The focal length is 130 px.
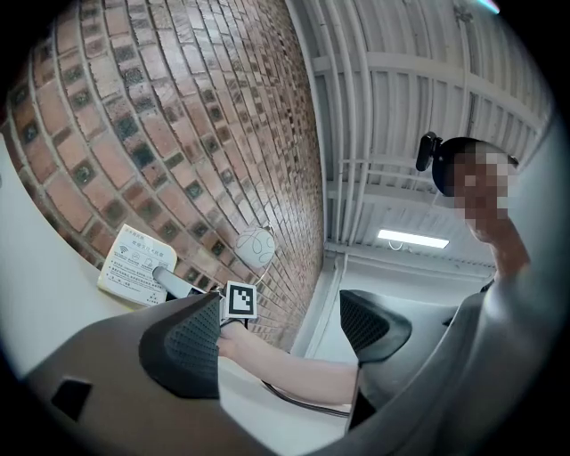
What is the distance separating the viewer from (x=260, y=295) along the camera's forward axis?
73.1 cm

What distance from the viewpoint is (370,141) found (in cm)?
141.3

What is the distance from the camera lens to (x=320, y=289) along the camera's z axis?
2824 mm

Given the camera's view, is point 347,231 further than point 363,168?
Yes

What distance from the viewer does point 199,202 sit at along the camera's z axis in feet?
1.135

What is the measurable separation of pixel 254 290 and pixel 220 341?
11.0 centimetres

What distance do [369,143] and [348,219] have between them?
46.62 inches

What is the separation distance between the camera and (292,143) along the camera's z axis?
766 millimetres

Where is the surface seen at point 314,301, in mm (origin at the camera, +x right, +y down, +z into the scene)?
(757, 1698, 2683)

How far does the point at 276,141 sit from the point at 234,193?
14.84 inches

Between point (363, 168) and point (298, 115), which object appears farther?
point (363, 168)

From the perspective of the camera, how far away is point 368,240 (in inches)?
107.71

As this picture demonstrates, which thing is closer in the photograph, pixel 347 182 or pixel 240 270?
pixel 240 270

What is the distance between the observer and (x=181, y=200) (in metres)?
0.296

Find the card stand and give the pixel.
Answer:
(136, 264)

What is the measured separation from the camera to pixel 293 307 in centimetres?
148.2

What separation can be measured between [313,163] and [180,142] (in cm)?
112.9

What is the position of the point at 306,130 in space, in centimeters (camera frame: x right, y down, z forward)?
(20.9, -75.0, 93.1)
